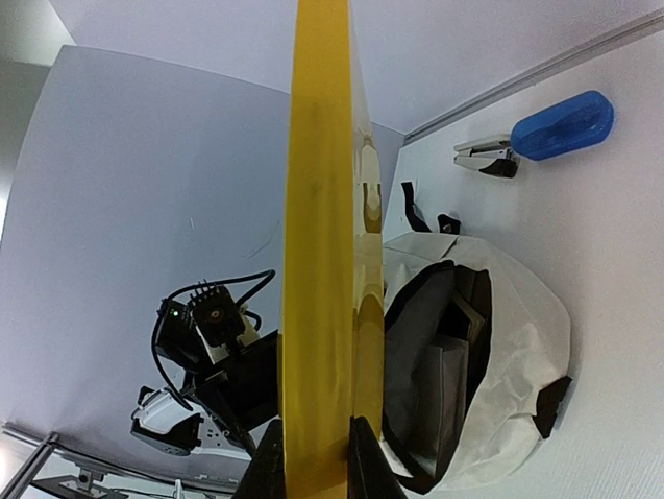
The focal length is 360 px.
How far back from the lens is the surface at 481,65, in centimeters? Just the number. 52.8
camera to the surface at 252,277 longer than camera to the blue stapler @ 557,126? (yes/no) Yes.
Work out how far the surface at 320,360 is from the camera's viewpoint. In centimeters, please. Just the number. 7.6
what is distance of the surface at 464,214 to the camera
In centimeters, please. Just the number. 58.1
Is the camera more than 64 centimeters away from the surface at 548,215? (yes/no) No.
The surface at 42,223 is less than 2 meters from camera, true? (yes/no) Yes.
